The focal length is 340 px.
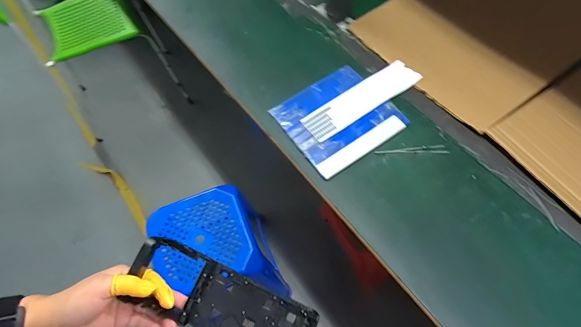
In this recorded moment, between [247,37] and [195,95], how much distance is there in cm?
87.7

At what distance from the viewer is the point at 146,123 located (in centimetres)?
175.0

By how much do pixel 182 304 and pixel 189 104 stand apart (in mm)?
1378

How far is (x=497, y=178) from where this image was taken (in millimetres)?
608

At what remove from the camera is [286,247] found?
1.42 metres

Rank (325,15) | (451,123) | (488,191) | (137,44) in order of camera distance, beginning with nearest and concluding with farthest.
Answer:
1. (488,191)
2. (451,123)
3. (325,15)
4. (137,44)

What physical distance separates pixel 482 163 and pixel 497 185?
0.163 ft

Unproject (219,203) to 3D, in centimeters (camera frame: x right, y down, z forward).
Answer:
(-20.0, 11.1, 95.6)

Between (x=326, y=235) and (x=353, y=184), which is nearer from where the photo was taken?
(x=353, y=184)

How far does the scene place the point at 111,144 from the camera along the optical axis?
1784 mm

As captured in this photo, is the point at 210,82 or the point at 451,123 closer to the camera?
the point at 451,123

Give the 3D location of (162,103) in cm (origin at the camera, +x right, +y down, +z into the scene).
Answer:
(-65.2, -30.3, 173.0)

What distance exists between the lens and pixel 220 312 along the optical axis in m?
0.41

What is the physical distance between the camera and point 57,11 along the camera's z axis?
1427 millimetres

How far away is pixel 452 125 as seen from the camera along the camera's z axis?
66.7 cm

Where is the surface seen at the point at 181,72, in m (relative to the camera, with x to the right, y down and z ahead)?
(-0.497, -0.416, 1.555)

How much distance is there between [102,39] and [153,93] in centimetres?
45.6

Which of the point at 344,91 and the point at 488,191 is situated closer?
the point at 488,191

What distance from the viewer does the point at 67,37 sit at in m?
1.48

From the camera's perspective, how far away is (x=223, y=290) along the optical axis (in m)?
0.41

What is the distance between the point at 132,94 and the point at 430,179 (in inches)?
63.70

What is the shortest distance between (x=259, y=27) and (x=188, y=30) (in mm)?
168

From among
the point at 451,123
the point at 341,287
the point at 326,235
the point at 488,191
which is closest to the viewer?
the point at 488,191
